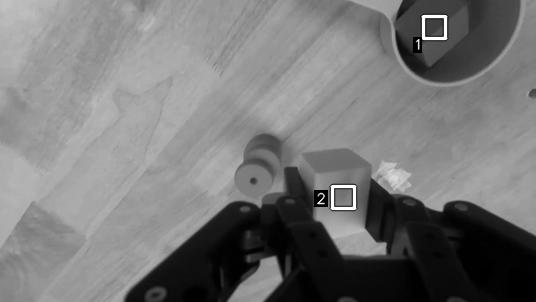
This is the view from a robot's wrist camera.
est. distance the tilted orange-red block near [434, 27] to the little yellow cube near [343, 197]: 135 mm
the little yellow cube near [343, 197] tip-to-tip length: 43 mm
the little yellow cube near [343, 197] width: 28 mm
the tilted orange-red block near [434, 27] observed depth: 196 mm
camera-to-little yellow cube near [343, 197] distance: 142 mm
